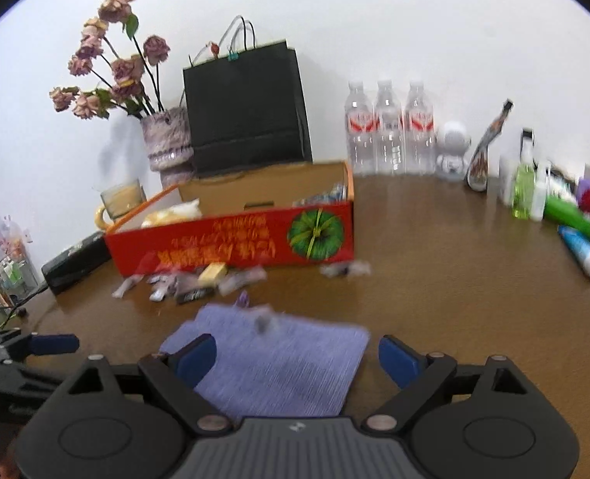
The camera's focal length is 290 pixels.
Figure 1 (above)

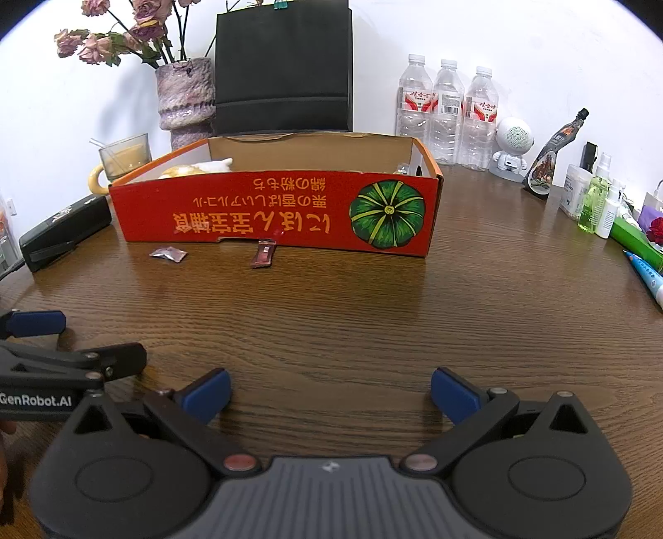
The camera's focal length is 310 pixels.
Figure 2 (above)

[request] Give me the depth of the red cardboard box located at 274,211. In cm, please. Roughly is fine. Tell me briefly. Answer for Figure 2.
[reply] 25 centimetres, roughly.
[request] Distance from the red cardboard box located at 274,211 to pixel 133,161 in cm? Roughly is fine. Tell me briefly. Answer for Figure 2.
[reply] Looks like 30 centimetres.
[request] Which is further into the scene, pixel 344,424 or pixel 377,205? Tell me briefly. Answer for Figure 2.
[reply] Probably pixel 377,205.
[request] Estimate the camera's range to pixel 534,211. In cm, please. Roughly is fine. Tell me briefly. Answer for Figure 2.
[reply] About 38 centimetres.
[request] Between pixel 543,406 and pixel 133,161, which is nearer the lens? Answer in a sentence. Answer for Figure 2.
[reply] The nearer one is pixel 543,406.
